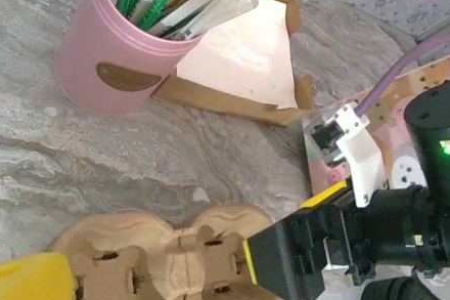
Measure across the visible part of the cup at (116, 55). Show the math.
Actual span ≈ 9.3 cm
Endpoints: (71, 22), (158, 85)
Span in pixels = √((158 − 71)² + (85 − 22)²) = 107 px
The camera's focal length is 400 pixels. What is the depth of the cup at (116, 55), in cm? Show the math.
Depth = focal length × actual span / span in pixels = 400 × 9.3 / 107 = 34.8 cm
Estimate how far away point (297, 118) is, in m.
0.552
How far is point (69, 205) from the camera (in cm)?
37.4
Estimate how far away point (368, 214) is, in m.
0.296
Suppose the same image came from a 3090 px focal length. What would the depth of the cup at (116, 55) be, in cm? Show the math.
Depth = focal length × actual span / span in pixels = 3090 × 9.3 / 107 = 268.6 cm
